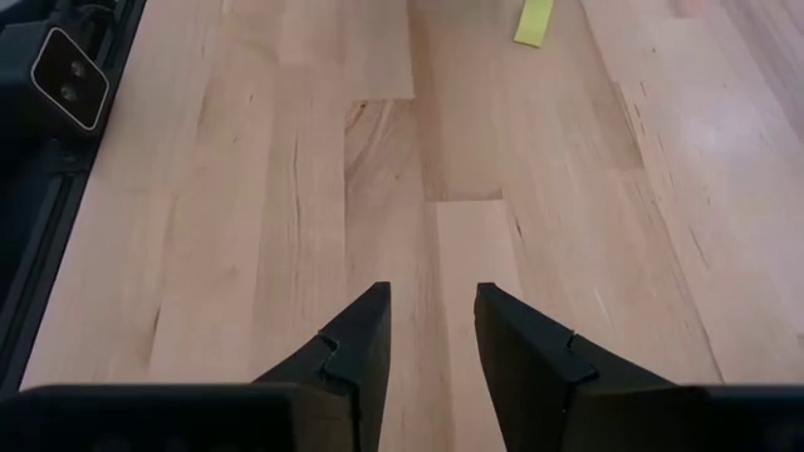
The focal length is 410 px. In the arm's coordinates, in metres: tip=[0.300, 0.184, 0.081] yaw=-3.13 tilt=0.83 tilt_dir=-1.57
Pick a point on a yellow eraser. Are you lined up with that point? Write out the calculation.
Yellow eraser: pixel (534, 32)
Where the gripper would land if lowered straight down: (419, 359)
Error right in the picture ≈ 0.091 m
Error up in the picture ≈ 0.234 m
Picture right, in the arm's axes = (cos(yaw), sin(yaw)) = (cos(-3.13), sin(-3.13)) = (-1.000, -0.012)
Picture up, in the arm's axes = (-sin(yaw), cos(yaw)) = (0.012, -1.000)
Move = error right · picture right + error up · picture up = 0.091 · (-1.000, -0.012) + 0.234 · (0.012, -1.000) = (-0.088, -0.235) m
Goal = tip + move = (0.300, 0.184) + (-0.088, -0.235) = (0.212, -0.051) m
Length of the move = √((-0.088)² + (-0.235)²) = 0.251 m
Lined up (within 0.02 m)? 0.251 ≥ 0.02, so no
